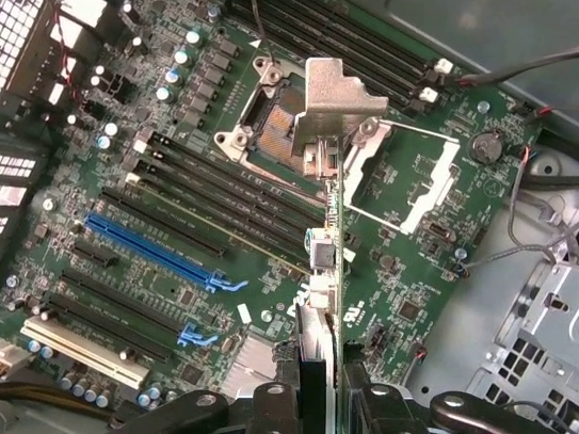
The estimated depth of point (83, 37) from the camera is 26 centimeters.
Measured in 3D, the distance from point (90, 49) to the motherboard seen at (403, 296) is 26 centimeters.
The motherboard seen at (403, 296) lies at roughly 29 centimeters from the camera.
